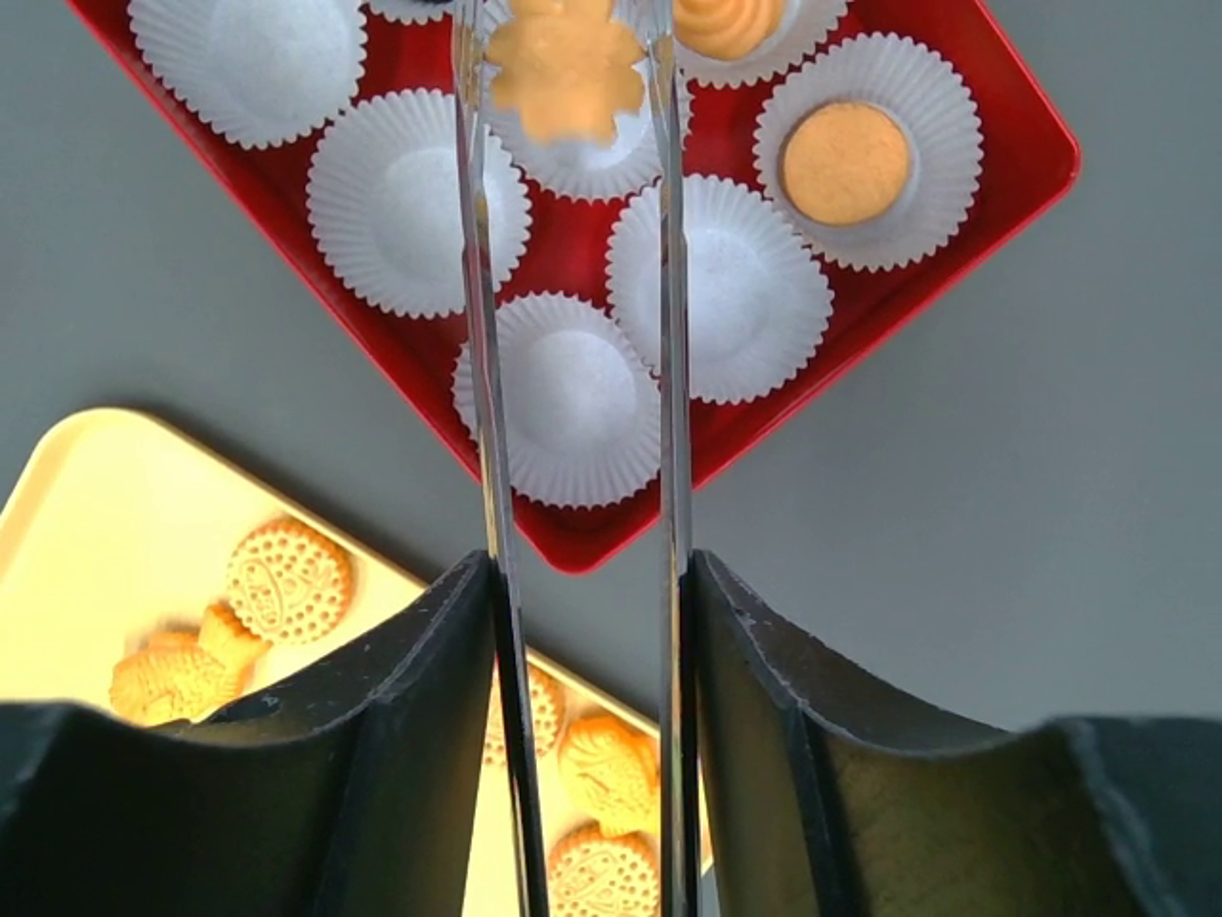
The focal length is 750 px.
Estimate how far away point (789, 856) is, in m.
0.07
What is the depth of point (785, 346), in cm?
25.2
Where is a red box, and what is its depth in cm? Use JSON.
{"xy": [1033, 157], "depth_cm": 22.2}
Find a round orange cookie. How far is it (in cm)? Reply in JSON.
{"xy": [846, 161], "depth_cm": 25.7}
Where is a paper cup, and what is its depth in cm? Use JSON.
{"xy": [888, 71], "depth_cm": 24.1}
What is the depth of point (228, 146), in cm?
24.1
